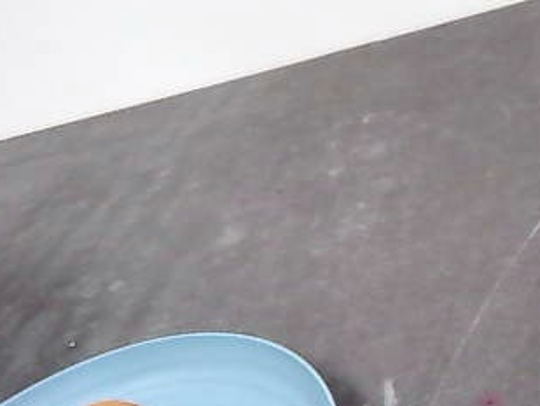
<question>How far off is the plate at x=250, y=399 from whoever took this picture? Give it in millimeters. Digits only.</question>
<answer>335</answer>
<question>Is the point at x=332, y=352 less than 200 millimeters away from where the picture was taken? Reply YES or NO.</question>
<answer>NO</answer>
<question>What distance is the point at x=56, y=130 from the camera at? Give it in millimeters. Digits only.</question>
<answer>856</answer>
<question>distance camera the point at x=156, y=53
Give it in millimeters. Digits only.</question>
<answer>823</answer>
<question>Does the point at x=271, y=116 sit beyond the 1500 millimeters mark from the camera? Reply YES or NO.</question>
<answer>NO</answer>
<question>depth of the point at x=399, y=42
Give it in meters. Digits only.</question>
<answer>0.734</answer>
